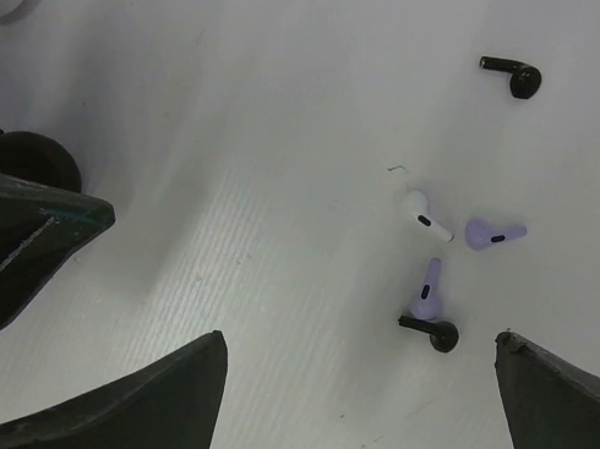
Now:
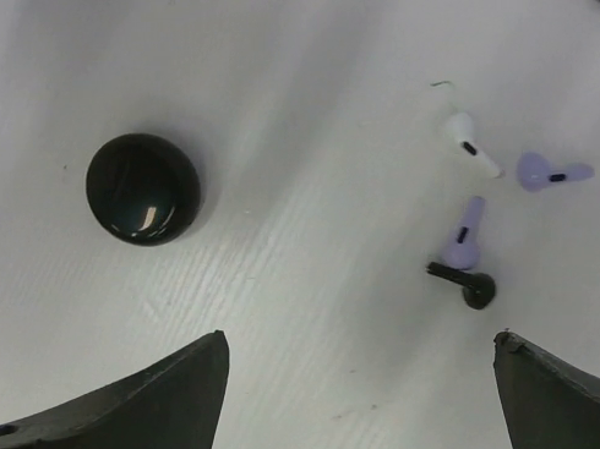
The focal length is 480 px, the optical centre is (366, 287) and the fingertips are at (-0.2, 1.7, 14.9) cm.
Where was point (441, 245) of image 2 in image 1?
[408, 301]
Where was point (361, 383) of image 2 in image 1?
[351, 426]
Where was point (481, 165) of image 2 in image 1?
[435, 233]
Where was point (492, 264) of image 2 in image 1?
[453, 314]
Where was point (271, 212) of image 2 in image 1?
[262, 284]
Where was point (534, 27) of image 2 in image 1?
[466, 120]
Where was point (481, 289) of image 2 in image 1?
[446, 335]
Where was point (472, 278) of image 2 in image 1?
[437, 326]
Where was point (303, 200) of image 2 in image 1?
[289, 272]
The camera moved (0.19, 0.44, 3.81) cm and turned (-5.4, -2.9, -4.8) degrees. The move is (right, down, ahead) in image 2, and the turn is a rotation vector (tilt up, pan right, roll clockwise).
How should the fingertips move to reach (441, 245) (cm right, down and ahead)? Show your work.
Same point in image 1: (408, 301)
Lens distortion: small
Corrected for the turn = (408, 301) rotated by (5.4, 2.9, 4.8) degrees = (433, 260)
Parallax in y = 260 - 245 = 15 px
Pixels from centre = 260 - 287 = -27 px
Depth = (focal length * move down - pixels from centre * move ahead) / parallax = (480 * 0.44 - (-27) * 3.81) / 15 = (211.2 - (-102.87)) / 15 = 314.07 / 15 = 20.9 cm
Right of the camera = (x - centre x) * depth / focal length = (441 - 366) * 20.9 / 480 = 3.3 cm
Down from the camera = (y - centre y) * depth / focal length = (245 - 287) * 20.9 / 480 = -1.8 cm
Offset = (right, down, depth) - fingertips = (3.3, -1.8, 20.9) - (-0.2, 1.7, 14.9) = (3.5, -3.5, 6.0) cm
Is that point where the fingertips would close? no
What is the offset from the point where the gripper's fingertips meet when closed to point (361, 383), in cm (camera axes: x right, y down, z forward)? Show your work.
Same point in image 1: (351, 426)
Lens distortion: small
Corrected for the turn = (351, 426) rotated by (5.4, 2.9, 4.8) degrees = (366, 377)
Parallax in y = 377 - 383 = -6 px, too small to triangulate
Depth by eye: about 23.2 cm
Right of the camera = (x - centre x) * depth / focal length = (361 - 366) * 23.2 / 480 = -0.2 cm
Down from the camera = (y - centre y) * depth / focal length = (383 - 287) * 23.2 / 480 = 4.6 cm
Offset = (right, down, depth) - fingertips = (-0.2, 4.6, 23.2) - (-0.2, 1.7, 14.9) = (0.0, 2.9, 8.3) cm
Is that point where the fingertips would close? no
